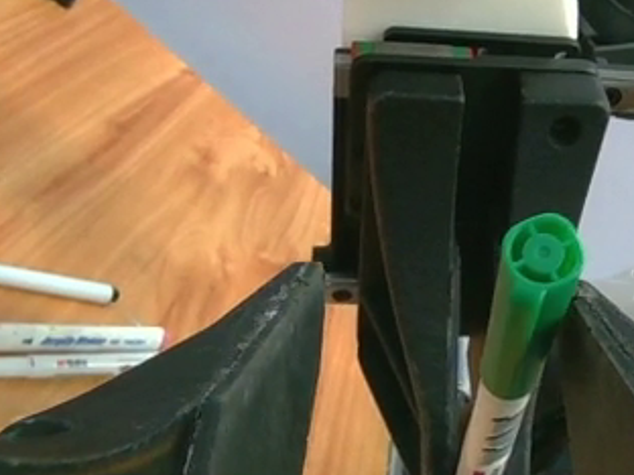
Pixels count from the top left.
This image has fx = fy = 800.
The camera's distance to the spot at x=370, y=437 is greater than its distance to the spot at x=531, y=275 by 40 cm.
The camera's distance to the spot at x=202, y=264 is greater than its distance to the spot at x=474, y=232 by 31 cm.
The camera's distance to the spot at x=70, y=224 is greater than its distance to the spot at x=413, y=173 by 27 cm.
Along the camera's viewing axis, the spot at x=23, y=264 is 41 cm out.
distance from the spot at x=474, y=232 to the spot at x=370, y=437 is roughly 34 cm
